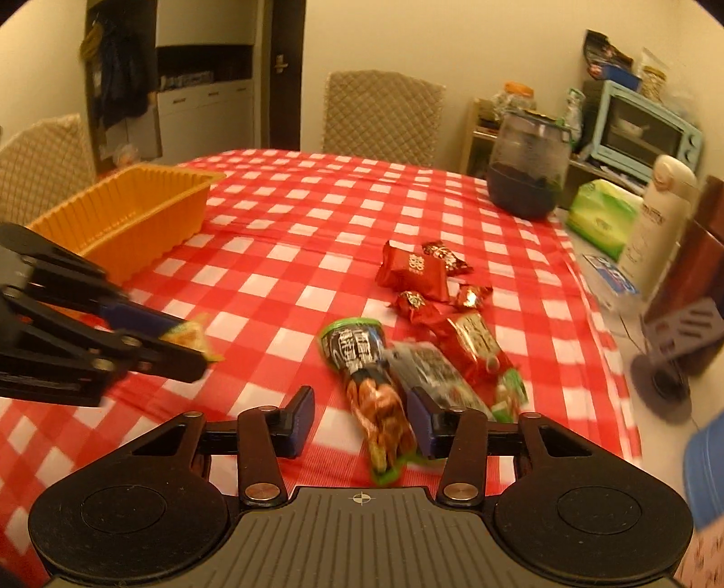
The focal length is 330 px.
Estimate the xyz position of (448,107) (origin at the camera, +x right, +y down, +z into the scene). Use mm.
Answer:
(352, -829, 1158)

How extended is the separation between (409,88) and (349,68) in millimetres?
375

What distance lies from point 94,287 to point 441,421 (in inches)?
7.21

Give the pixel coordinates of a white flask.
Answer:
(656, 217)

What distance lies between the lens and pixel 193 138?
217.3cm

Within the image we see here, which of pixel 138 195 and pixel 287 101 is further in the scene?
pixel 287 101

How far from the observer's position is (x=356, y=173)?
0.560 metres

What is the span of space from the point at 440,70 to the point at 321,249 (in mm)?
1215

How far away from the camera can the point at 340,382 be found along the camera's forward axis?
0.218 metres

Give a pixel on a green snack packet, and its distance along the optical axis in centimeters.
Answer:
(367, 385), 18.8 centimeters

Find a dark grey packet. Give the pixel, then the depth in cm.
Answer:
(435, 371), 18.8 cm

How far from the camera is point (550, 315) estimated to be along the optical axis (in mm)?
285

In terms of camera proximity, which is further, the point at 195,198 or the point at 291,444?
the point at 195,198

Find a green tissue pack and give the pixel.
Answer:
(597, 217)

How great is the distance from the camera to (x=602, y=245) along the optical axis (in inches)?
16.62

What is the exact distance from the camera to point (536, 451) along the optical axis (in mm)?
67

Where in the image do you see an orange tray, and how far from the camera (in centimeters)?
[136, 204], 40.3 centimeters

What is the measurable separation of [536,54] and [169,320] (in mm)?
1486

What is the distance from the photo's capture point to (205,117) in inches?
86.22

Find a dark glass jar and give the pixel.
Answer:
(527, 172)

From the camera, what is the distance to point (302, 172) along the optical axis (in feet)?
1.775

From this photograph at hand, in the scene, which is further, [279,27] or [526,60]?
[279,27]

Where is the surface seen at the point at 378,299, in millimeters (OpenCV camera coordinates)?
(15, -11, 289)
